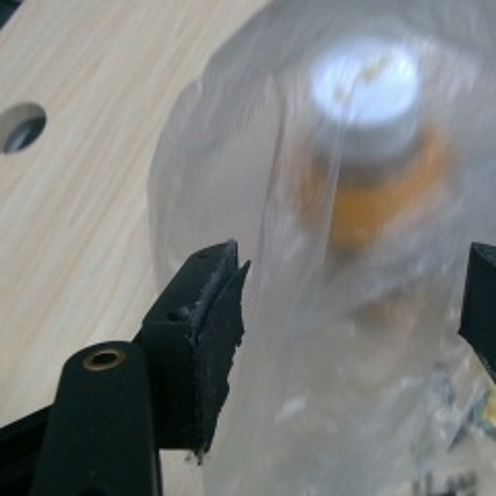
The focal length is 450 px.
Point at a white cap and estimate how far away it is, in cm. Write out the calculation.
Location: (364, 73)
Endpoints: (365, 38), (365, 170)
Size in the image = 170 - 38 = 132 px
Physical size ≈ 3.6 cm
Depth = focal length · physical size / size in the image = 450 · 3.6 / 132 = 12.3 cm
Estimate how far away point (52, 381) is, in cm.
27.0
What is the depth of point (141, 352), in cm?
6.7
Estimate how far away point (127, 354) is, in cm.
6.7
